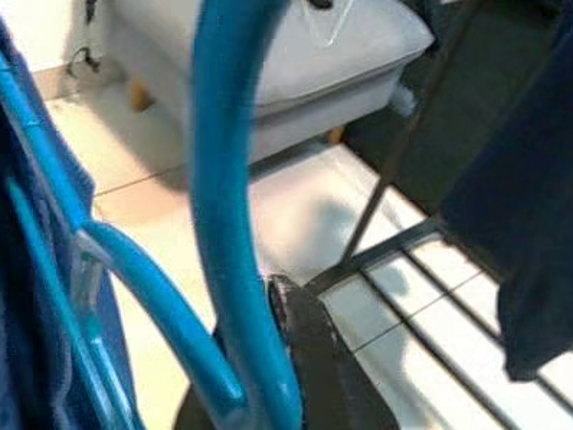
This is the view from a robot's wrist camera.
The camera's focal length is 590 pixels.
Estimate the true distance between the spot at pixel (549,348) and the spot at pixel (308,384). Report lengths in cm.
It comes to 69.3 centimeters.
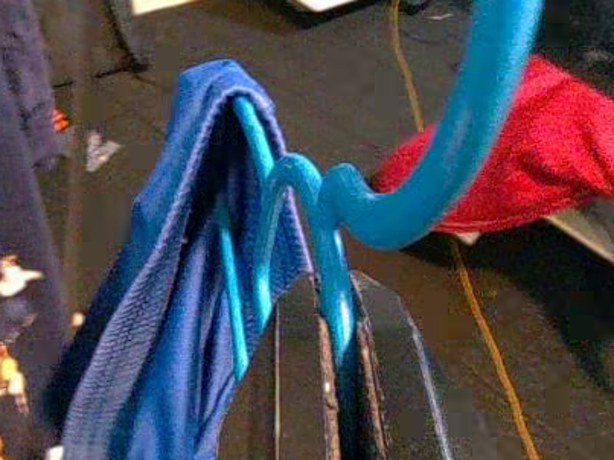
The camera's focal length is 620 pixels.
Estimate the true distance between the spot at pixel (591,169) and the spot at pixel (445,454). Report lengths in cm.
It comes to 107.6 centimeters.
